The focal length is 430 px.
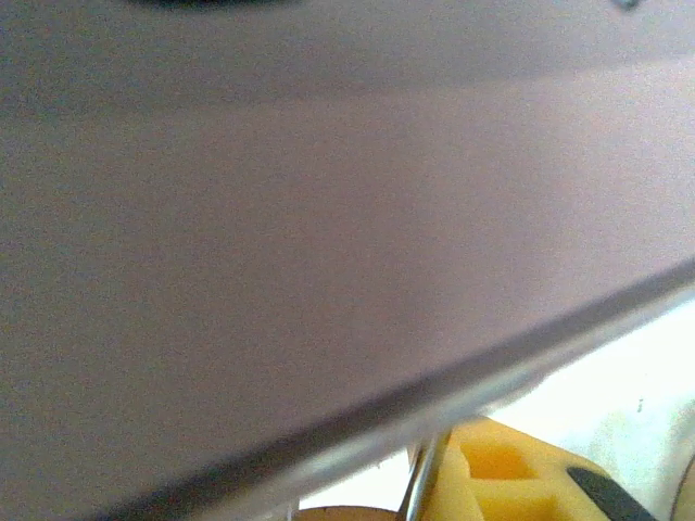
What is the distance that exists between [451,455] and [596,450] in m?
0.12

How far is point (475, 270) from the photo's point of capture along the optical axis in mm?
130

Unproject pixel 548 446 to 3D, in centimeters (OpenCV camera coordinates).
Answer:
(3.4, 3.0, 7.0)

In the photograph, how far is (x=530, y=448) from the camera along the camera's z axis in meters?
0.07

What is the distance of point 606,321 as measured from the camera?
0.509ft

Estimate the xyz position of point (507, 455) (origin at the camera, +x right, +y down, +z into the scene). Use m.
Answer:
(0.028, 0.032, 0.070)

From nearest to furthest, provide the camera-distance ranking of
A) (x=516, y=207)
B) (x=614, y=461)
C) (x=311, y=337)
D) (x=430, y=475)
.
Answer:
1. (x=430, y=475)
2. (x=311, y=337)
3. (x=516, y=207)
4. (x=614, y=461)

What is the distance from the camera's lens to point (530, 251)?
140 millimetres

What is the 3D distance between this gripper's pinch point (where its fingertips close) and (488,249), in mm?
70

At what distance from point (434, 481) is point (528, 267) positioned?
97 millimetres

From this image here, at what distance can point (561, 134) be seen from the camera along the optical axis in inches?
5.77

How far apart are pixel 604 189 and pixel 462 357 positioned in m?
0.09

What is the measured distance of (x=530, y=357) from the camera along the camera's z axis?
0.462 feet

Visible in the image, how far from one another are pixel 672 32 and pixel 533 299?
0.13 m

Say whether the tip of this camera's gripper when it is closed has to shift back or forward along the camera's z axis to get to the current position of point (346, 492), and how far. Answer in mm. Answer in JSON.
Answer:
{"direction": "forward", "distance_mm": 21}

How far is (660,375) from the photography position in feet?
0.57

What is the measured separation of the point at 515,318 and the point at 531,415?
3.5cm

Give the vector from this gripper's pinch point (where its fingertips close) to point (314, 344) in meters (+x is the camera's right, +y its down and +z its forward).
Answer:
(-0.007, -0.014, 0.015)

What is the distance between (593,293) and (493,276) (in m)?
0.05

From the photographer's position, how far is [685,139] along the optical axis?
0.568 ft

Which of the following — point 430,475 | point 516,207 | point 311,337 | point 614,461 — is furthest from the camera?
point 614,461

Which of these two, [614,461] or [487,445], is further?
[614,461]

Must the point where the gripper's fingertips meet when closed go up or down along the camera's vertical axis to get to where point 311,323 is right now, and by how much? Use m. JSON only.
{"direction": "up", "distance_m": 0.019}

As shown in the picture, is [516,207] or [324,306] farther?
[516,207]

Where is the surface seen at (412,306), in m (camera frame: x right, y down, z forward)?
(0.020, 0.012, 0.121)

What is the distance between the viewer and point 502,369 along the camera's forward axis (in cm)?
13.5

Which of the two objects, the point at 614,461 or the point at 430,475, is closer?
the point at 430,475
